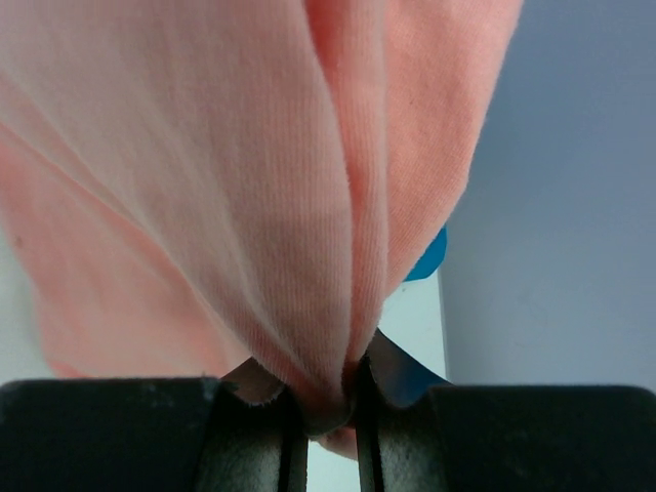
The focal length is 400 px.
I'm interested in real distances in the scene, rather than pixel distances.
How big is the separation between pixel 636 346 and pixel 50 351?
0.42 meters

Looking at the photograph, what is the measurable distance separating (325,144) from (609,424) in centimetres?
6.1

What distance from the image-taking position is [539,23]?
13.21 inches

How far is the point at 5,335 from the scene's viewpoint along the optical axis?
0.21 meters

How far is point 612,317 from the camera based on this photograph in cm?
33.6

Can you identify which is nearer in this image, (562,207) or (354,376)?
(354,376)

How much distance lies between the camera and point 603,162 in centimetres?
31.9

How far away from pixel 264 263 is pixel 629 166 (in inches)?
13.21

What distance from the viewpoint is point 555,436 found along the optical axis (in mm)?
31

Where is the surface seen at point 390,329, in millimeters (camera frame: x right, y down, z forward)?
(51, 73, 385)

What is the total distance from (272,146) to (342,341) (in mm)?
43

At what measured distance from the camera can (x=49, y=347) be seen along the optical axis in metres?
0.22

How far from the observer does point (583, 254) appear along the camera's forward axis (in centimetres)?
34.5

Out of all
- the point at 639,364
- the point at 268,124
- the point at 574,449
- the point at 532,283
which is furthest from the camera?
the point at 532,283

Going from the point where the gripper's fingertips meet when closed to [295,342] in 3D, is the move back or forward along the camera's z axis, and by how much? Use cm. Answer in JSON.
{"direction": "back", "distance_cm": 6.4}

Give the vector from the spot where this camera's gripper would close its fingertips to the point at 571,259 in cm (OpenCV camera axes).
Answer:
(20.9, -1.1, 20.4)

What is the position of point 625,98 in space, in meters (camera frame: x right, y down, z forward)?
(0.218, -0.116, 0.299)

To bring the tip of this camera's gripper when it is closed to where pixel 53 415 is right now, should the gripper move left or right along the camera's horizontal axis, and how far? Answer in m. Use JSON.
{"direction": "left", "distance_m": 0.021}

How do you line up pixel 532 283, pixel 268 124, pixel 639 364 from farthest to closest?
1. pixel 532 283
2. pixel 639 364
3. pixel 268 124

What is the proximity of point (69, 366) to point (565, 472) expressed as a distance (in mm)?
251

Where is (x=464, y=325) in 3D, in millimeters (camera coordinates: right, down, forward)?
(145, 82, 454)

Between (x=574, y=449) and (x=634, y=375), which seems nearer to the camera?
(x=574, y=449)

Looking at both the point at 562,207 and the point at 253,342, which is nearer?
the point at 253,342

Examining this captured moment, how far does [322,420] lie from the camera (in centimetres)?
9.2

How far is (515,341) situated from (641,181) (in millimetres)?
188

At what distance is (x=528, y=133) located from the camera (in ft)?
1.18

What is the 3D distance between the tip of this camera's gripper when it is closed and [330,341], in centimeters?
6.4
